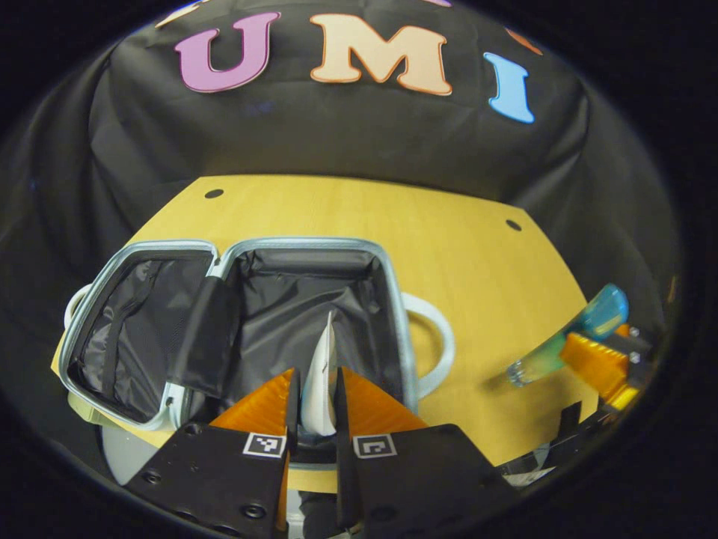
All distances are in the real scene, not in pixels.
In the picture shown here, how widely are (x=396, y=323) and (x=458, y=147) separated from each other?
579 mm

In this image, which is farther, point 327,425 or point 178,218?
point 178,218

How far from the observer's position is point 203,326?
0.213 m

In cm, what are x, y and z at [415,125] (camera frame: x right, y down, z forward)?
(16.2, -41.4, 50.0)

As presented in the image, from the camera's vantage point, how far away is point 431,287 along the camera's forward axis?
1.270 ft

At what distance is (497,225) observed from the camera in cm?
57.0

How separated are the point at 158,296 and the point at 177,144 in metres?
0.566

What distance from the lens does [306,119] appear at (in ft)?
1.563

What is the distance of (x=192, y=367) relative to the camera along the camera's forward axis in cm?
17.5

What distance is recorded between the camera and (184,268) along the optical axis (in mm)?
294

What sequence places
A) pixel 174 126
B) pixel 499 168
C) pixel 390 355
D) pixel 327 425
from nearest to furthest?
pixel 327 425 < pixel 390 355 < pixel 174 126 < pixel 499 168

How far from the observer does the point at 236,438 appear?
5.3 cm

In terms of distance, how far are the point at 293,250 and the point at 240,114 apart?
1.580 feet

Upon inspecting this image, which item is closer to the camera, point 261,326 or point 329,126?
point 261,326

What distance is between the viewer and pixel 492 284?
407 mm

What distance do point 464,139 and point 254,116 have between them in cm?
55.4

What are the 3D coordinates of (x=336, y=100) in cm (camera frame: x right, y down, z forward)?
(-3.1, -46.0, 43.9)

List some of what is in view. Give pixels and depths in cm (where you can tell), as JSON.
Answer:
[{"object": "white tube", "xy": [321, 375]}, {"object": "bench", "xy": [442, 218], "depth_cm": 55.2}, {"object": "open suitcase", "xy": [241, 259], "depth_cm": 31.4}, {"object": "blue-capped bottle", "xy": [545, 355]}]
